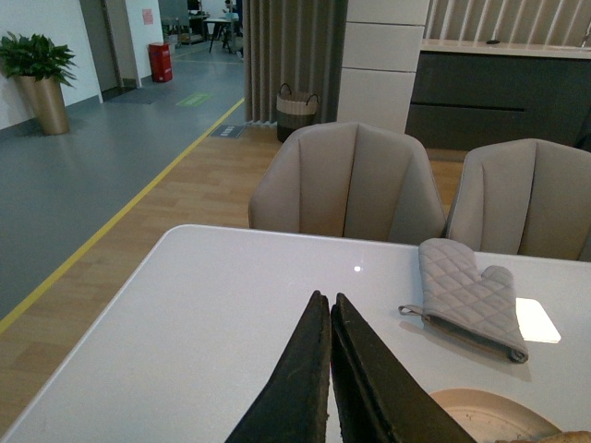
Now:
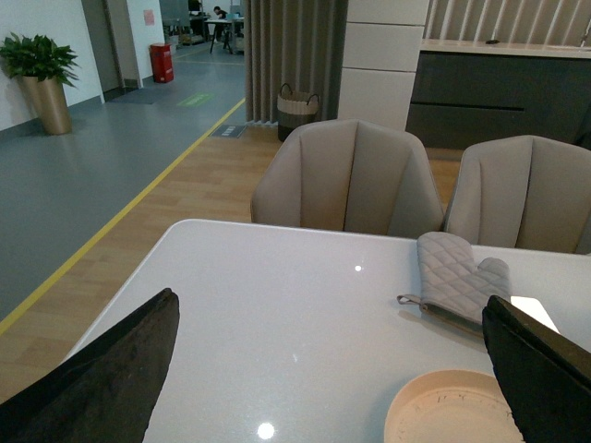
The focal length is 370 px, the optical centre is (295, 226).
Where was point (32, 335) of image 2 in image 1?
[27, 339]
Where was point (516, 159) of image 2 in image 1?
[520, 163]
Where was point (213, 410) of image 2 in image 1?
[207, 429]
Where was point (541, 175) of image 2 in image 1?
[545, 180]
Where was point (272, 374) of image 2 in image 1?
hidden
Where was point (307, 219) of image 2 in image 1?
[306, 223]
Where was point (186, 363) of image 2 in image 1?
[180, 378]
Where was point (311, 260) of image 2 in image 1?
[310, 268]
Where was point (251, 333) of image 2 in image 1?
[248, 346]
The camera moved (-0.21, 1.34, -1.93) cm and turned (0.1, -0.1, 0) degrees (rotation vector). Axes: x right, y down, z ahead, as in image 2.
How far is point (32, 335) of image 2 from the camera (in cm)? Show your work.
Match in image 1: (27, 339)
Lens distortion: small
With the camera's turn undone = (27, 339) rotated by (-0.1, 0.1, 0) degrees = (28, 340)
Disparity in y = 340 − 335 = 5 px, too small to triangulate
Depth by eye ≈ 138.7 cm
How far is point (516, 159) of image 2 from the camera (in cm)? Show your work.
Match in image 1: (520, 163)
Lens distortion: small
With the camera's turn undone = (520, 163) rotated by (-0.1, 0.1, 0) degrees = (521, 164)
Disparity in x = 521 − 516 = 5 px, too small to triangulate
Depth by eye ≈ 85.8 cm
